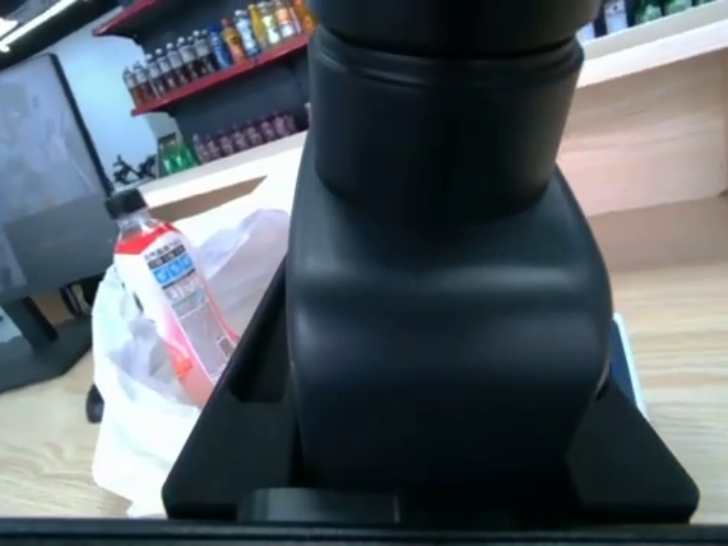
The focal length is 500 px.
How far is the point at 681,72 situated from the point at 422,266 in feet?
1.755

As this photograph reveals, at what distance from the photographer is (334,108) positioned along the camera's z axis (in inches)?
2.37

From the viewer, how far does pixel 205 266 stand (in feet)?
1.746

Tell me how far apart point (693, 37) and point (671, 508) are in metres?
0.428

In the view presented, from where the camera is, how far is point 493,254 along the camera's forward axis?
6.1 centimetres

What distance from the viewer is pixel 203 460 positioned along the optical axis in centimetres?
7.2

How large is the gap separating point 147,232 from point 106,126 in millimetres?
4777

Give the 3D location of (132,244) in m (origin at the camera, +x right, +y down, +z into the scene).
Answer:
(-0.191, -0.023, 0.411)

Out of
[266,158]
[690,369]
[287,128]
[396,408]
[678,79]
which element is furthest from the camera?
[287,128]

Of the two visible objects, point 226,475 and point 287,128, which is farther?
point 287,128

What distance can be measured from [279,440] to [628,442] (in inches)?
2.10

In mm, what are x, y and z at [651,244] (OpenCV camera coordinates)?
(273, -27, 471)

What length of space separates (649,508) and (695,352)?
13.00 inches

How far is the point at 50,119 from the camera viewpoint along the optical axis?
0.651 metres

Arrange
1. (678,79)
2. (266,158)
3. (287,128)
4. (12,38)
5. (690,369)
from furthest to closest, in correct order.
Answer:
(12,38), (287,128), (266,158), (678,79), (690,369)

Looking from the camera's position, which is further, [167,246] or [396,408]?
[167,246]

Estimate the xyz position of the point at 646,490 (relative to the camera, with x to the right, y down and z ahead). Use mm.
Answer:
(39, 30, 69)

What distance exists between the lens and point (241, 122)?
7.761 feet

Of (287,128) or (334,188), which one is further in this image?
(287,128)

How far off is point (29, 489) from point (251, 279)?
0.295 metres

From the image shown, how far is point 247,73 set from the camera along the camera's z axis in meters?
2.238

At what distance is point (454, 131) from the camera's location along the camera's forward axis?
0.184ft

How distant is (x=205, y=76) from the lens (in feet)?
7.175
